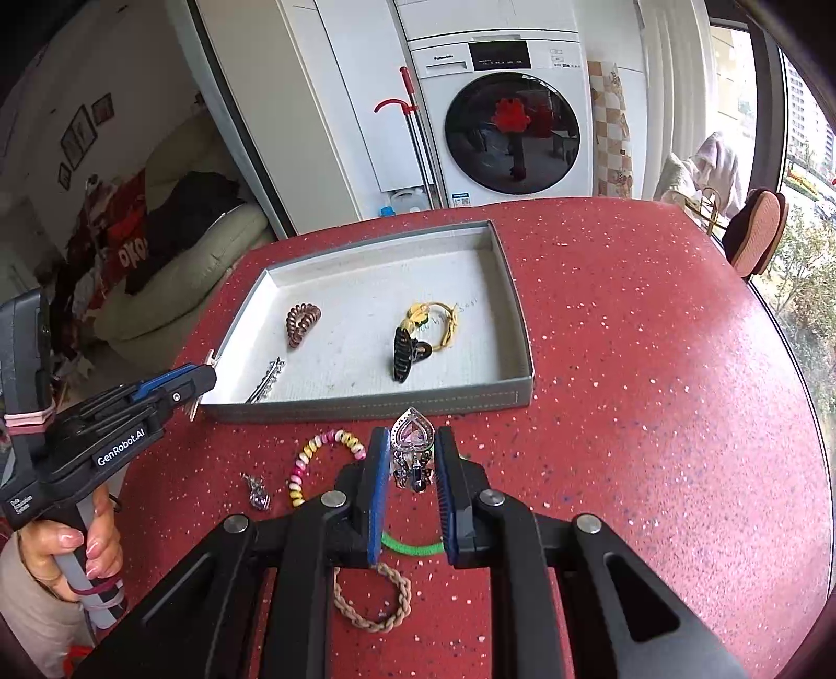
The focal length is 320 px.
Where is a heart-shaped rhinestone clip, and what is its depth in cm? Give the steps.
Position in the image: (413, 449)
Edge pixels: (410, 490), (413, 407)
Span in pixels = √((413 − 410)² + (490 − 407)²) = 83 px
Actual span ≈ 3.4 cm
Distance from the camera = focal length × actual span ÷ span in pixels = 320 × 3.4 ÷ 83 = 13.1 cm
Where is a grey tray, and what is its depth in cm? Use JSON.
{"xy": [366, 405], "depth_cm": 22.6}
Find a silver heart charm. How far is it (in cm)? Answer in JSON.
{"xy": [257, 491], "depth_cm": 21.9}
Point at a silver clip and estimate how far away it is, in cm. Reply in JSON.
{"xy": [267, 387], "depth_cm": 28.8}
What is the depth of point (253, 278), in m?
0.464
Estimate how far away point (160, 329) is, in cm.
97.3
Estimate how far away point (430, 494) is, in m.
0.198
